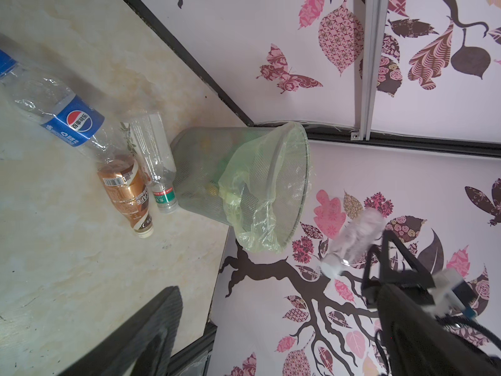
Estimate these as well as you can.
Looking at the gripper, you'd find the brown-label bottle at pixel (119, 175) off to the left in this shot.
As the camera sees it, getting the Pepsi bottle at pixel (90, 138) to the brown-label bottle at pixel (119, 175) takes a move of 1.3 cm right, 4.9 cm down and 3.9 cm forward.
